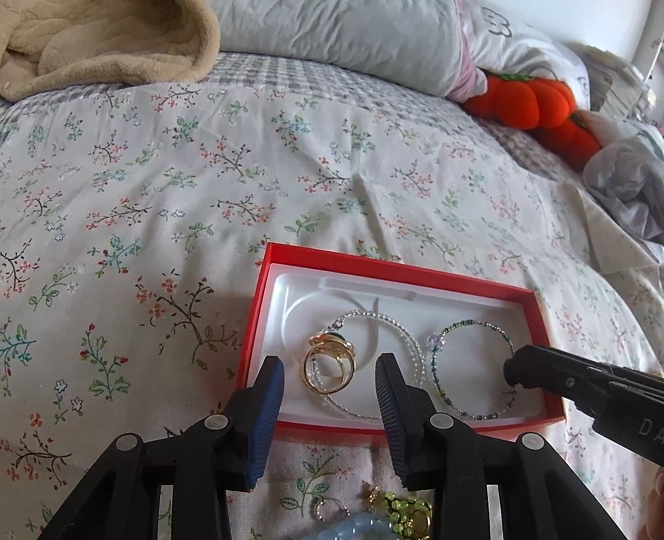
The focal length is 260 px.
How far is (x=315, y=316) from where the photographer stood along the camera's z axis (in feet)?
0.545

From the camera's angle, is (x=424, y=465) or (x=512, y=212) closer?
(x=424, y=465)

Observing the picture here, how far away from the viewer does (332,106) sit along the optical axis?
0.346 metres

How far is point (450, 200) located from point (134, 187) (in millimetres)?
370

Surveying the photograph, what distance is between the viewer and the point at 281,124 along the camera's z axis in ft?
1.054

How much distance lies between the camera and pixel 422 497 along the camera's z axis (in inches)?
5.63

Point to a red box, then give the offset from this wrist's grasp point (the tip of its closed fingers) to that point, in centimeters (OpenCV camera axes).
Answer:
(419, 272), offset (5.0, -3.9, 4.1)

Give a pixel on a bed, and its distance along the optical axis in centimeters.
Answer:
[207,187], 27.4 centimeters

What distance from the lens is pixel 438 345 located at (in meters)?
0.166

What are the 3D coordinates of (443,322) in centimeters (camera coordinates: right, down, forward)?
(6.7, 2.6, 17.4)

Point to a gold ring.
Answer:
(329, 366)

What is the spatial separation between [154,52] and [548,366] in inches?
24.28

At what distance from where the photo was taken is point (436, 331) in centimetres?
17.1

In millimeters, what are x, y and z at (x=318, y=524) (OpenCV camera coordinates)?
(-7, 132, 125)

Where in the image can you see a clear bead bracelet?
(409,337)

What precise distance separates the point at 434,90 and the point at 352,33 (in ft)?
0.743

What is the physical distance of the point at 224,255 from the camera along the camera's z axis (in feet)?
0.701

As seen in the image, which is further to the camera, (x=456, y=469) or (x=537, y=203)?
(x=537, y=203)

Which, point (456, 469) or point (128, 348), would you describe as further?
point (128, 348)

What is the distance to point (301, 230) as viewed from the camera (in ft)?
0.829

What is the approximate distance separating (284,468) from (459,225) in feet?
0.991
